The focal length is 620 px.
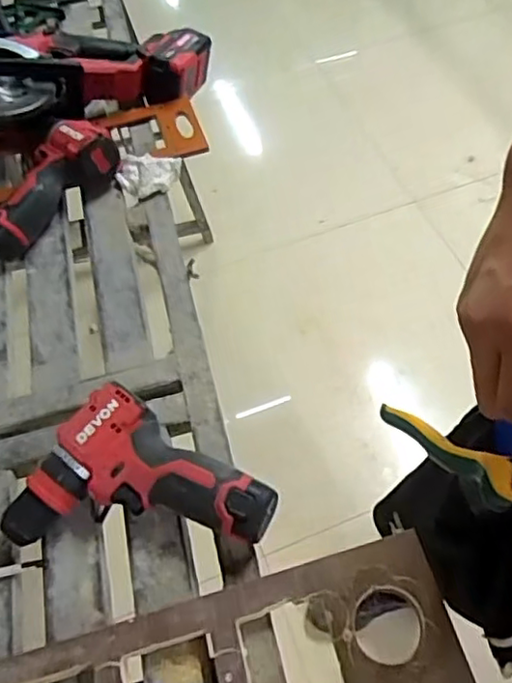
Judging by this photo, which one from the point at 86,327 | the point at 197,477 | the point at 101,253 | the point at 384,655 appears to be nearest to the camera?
the point at 384,655

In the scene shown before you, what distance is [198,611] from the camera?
48.6 centimetres

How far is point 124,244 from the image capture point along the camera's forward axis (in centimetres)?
71.7

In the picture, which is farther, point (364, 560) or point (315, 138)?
point (315, 138)

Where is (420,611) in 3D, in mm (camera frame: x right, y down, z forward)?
(123, 197, 469)

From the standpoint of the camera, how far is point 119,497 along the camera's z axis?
1.749ft

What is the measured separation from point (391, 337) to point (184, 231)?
635 mm

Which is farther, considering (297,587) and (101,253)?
(101,253)

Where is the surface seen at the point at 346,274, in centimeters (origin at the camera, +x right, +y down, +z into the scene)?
(25.4, -19.0, 170.6)

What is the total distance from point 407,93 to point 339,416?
1.145 metres

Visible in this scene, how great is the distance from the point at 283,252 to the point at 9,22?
94.8 cm

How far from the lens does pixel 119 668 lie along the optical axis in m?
0.475

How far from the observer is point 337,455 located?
147.3 cm

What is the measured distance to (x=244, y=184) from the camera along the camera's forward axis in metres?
1.867

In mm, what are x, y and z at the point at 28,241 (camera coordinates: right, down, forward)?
(-258, -118, 719)

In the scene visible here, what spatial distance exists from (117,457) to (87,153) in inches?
14.59

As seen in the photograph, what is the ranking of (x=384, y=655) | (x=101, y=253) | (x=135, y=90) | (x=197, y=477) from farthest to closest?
(x=135, y=90) → (x=101, y=253) → (x=197, y=477) → (x=384, y=655)

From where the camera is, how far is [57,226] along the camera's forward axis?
0.737m

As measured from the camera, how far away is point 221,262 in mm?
1734

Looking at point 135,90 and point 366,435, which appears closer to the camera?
point 135,90

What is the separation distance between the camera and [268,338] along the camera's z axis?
1.626 meters

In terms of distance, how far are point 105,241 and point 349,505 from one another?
0.908m

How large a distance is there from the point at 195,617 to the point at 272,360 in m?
1.128
